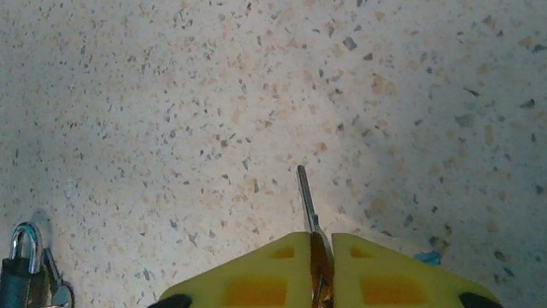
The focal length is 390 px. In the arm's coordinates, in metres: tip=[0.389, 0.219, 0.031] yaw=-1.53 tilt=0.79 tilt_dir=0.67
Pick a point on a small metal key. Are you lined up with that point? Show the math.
Small metal key: at (306, 195)
Where the gripper would land if it went straight down: (357, 241)
Error right in the picture ~ -0.015 m
Error up in the picture ~ 0.013 m
Picture right, in the arm's axes = (cos(yaw), sin(yaw)) = (cos(-1.53), sin(-1.53)) = (0.041, -0.999)
Picture up, in the arm's axes = (-sin(yaw), cos(yaw)) = (0.999, 0.041)
Move = error right * picture right + error up * picture up = -0.015 * (0.041, -0.999) + 0.013 * (0.999, 0.041) = (0.012, 0.016) m
New position = tip + move = (0.389, 0.219) + (0.012, 0.016) = (0.401, 0.235) m
Distance to move = sqrt(0.012**2 + 0.016**2) = 0.02000 m
Lined up (within 0.02 m)? 0.02000 >= 0.02, so no
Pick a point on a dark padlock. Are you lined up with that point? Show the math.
Dark padlock: at (19, 280)
Where the gripper would land if it went straight down: (357, 241)
Error right in the picture ~ -0.178 m
Error up in the picture ~ -0.033 m
Picture right, in the arm's axes = (cos(yaw), sin(yaw)) = (cos(-1.53), sin(-1.53)) = (0.041, -0.999)
Picture up, in the arm's axes = (-sin(yaw), cos(yaw)) = (0.999, 0.041)
Move = error right * picture right + error up * picture up = -0.178 * (0.041, -0.999) + (-0.033) * (0.999, 0.041) = (-0.040, 0.176) m
New position = tip + move = (0.389, 0.219) + (-0.040, 0.176) = (0.349, 0.395) m
Distance to move = sqrt((-0.040)**2 + 0.176**2) = 0.180 m
Lined up (within 0.02 m)? 0.180 >= 0.02, so no
